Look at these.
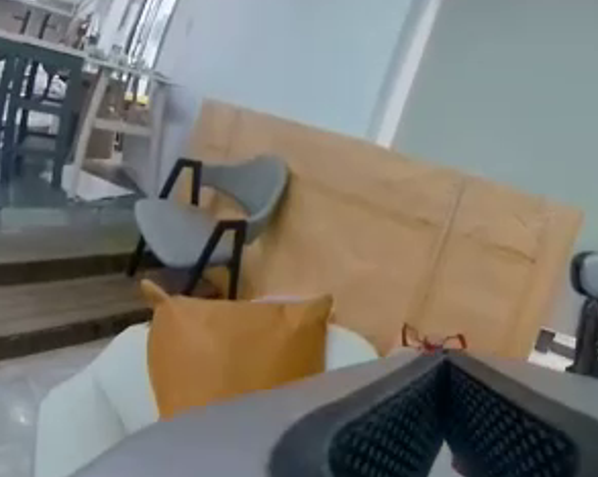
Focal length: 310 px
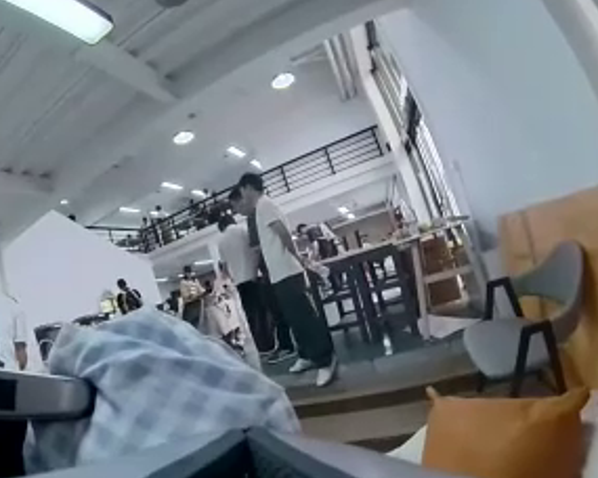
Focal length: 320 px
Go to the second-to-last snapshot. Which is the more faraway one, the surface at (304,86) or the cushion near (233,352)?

The surface at (304,86).

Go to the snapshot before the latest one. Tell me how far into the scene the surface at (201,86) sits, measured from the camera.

About 205.1 centimeters.

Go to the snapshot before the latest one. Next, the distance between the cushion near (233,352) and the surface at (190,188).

About 117.5 centimeters.

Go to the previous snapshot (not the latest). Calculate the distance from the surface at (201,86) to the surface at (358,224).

About 156.3 centimeters.

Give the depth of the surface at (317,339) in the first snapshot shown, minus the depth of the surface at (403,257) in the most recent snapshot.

-188.1 centimeters.

